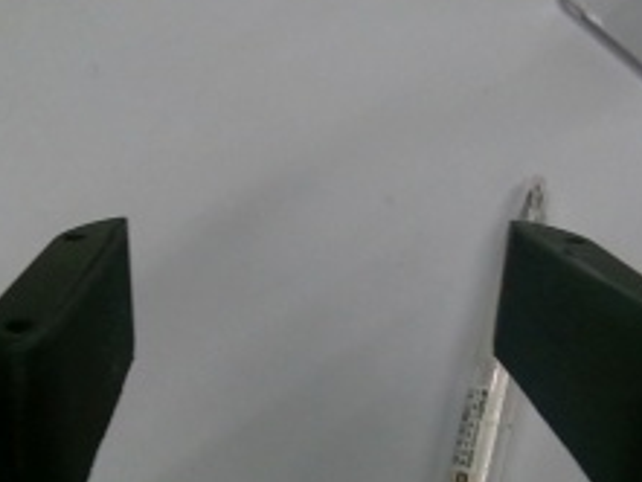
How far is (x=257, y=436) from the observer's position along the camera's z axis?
6.28 inches

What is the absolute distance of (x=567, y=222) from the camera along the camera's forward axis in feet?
0.592

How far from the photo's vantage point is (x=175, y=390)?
0.164 m

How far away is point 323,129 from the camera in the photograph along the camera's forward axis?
0.194 m

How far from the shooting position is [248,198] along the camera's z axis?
0.186m

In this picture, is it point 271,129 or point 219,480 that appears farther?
point 271,129

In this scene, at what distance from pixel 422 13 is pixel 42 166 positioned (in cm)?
13.2

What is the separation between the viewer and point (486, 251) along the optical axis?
7.00 inches

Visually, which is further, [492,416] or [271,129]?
[271,129]

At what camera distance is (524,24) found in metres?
0.207

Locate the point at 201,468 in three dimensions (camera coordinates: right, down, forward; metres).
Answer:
(-0.030, 0.058, 0.157)

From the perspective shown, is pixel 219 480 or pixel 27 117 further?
pixel 27 117

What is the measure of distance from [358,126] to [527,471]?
0.349 feet

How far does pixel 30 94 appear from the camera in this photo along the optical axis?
0.203 m

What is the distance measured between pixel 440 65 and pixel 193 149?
8.1 centimetres

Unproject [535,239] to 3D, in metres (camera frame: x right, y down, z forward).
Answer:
(0.033, 0.000, 0.100)

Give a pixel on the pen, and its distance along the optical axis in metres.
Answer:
(480, 457), 0.157 metres

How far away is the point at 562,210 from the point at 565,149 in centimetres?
2.0
